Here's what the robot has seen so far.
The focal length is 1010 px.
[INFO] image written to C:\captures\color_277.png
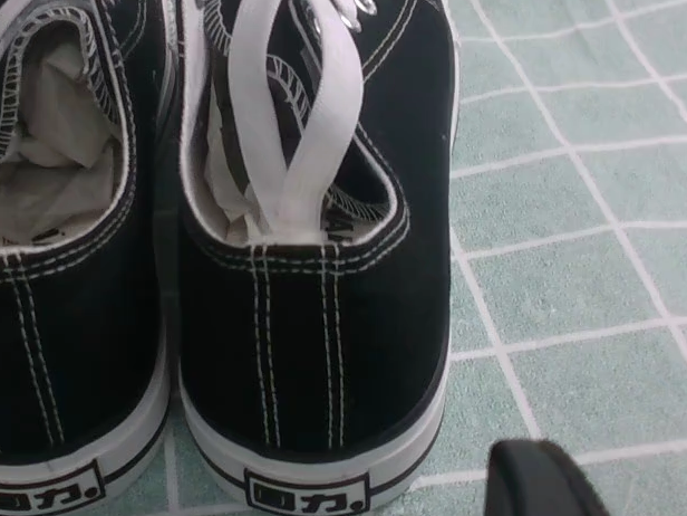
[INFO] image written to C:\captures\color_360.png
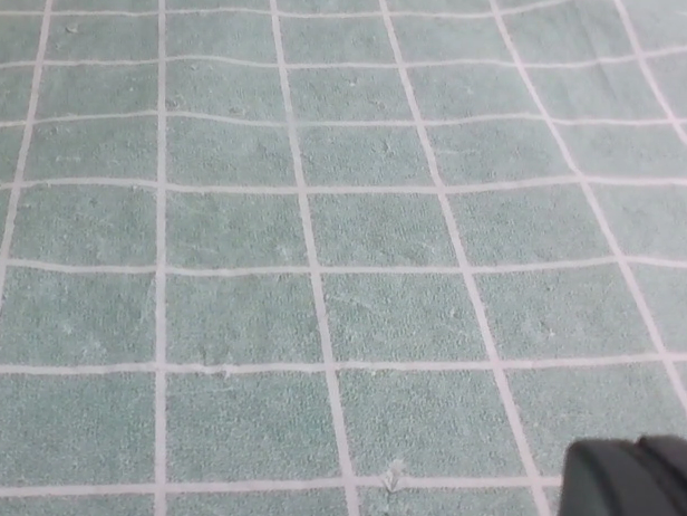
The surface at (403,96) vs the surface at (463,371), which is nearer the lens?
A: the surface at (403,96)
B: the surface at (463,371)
B
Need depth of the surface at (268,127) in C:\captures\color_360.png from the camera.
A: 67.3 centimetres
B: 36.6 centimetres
B
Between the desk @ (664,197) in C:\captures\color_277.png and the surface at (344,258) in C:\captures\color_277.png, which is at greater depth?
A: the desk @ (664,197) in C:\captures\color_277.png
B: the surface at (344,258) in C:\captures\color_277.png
A
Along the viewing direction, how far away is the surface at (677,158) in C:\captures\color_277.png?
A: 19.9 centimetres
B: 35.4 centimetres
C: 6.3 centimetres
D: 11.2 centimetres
B
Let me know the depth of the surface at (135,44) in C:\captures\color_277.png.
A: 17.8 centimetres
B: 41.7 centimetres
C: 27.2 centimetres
C
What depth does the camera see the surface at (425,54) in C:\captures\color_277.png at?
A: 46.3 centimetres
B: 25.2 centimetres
B
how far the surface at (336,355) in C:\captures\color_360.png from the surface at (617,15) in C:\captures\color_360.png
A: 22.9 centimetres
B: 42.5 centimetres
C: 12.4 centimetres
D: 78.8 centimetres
A
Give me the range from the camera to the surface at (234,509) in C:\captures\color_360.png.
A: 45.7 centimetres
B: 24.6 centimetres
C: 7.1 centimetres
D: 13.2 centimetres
B
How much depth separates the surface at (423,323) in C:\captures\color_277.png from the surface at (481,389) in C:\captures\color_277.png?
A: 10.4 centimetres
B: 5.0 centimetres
B
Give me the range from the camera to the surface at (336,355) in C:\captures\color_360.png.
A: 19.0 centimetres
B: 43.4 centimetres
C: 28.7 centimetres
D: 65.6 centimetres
C
